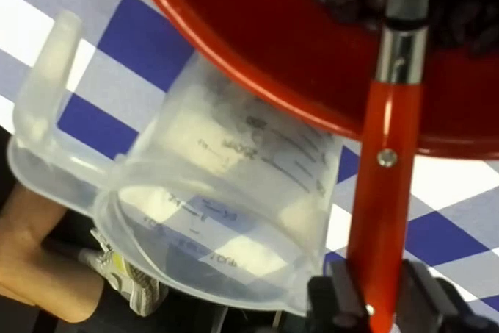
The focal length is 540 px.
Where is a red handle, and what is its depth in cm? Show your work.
Position in the image: (391, 120)
Endpoints: (353, 206), (407, 213)
Apparent size = sqrt((407 - 353)^2 + (213 - 206)^2) = 54 px
Real size ≈ 1.6 cm
Depth = focal length * real size / apparent size = 540 * 1.6 / 54 = 16.0 cm
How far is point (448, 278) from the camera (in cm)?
33.7
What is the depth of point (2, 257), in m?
1.037
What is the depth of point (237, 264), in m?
0.208
